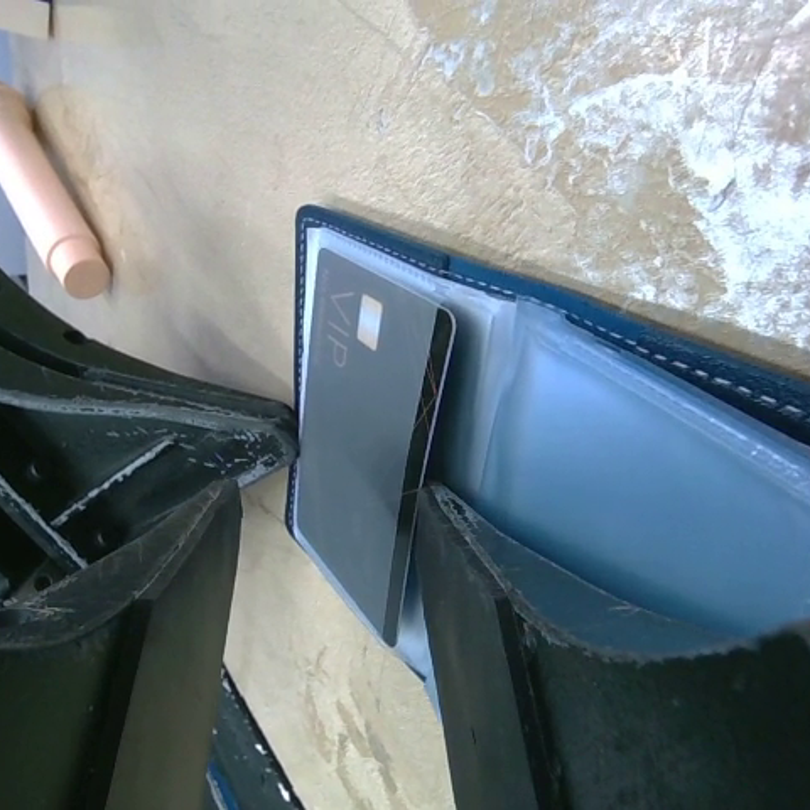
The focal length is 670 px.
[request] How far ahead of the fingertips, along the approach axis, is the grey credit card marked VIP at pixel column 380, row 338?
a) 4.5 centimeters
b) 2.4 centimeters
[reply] b)
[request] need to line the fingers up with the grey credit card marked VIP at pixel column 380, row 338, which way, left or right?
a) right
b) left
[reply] a)
